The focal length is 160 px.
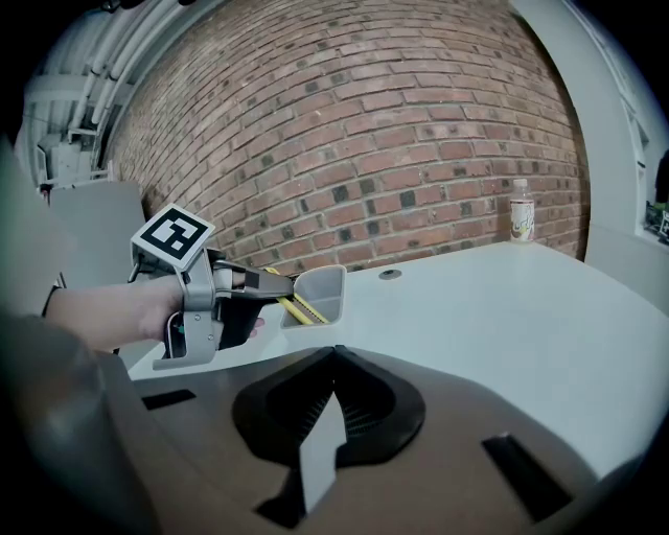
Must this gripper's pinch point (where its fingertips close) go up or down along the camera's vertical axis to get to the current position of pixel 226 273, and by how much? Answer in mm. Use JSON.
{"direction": "up", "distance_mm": 48}

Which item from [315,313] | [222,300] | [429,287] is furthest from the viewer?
[429,287]

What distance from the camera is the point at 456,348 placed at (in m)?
0.15

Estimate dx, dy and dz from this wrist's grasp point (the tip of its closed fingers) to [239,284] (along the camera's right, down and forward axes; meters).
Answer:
(-0.099, -0.035, 0.053)

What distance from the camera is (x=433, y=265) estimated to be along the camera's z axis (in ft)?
1.18

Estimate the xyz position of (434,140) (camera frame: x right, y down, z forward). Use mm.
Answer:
(268, -347, 313)

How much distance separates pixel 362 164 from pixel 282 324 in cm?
42.0

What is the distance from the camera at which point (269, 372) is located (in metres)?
0.07

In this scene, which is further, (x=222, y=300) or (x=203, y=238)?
(x=222, y=300)

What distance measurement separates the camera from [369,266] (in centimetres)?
47.6

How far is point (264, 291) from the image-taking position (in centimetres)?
18.0

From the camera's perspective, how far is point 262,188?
17.17 inches

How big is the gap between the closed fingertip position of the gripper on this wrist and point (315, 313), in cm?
11.9

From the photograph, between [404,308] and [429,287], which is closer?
[404,308]

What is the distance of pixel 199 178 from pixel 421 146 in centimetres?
76.6

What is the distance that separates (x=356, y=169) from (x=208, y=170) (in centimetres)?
53.5

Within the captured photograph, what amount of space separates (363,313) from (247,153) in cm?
57.3

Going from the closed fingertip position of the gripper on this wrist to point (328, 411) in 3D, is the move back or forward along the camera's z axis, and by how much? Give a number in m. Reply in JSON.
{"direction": "forward", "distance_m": 0.027}

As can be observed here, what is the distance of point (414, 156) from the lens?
1.121 feet

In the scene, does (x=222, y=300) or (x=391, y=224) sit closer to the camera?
(x=222, y=300)

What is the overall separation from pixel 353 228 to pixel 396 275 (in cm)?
17.8

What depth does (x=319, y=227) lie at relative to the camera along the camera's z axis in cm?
45.6

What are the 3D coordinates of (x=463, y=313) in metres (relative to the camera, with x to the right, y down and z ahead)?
(0.194, 0.068, 0.195)

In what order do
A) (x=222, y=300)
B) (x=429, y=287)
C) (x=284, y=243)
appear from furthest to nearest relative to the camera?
(x=284, y=243) > (x=429, y=287) > (x=222, y=300)

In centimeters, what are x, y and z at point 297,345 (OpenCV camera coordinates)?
(-5.0, 10.2, 19.5)

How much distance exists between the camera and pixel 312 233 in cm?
46.8

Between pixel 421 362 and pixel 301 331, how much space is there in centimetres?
14.9
